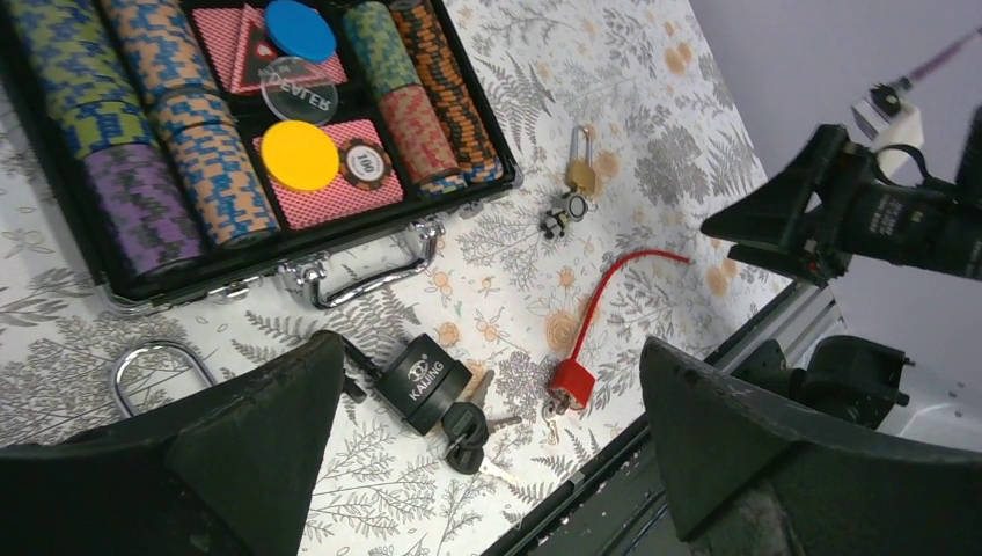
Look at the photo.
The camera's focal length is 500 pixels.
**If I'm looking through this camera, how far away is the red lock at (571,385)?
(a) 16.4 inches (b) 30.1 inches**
a

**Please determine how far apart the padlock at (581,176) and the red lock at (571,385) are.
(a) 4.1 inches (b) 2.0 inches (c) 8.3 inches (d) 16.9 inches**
c

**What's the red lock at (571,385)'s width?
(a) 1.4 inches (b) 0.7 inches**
a

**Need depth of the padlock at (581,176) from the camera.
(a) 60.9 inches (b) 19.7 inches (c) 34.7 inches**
b

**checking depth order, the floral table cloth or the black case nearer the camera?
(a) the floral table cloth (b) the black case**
b

